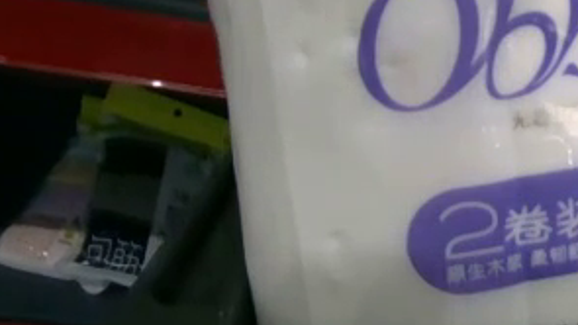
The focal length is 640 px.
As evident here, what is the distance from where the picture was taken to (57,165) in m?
0.76

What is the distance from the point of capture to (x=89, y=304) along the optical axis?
0.69m

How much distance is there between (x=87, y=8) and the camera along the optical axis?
0.34 meters

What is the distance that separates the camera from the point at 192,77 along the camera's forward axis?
343mm

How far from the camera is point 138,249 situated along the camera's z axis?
67.3 cm

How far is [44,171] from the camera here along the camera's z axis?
770mm

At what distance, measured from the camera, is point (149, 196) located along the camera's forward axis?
70.6cm

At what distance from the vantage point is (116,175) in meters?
0.72
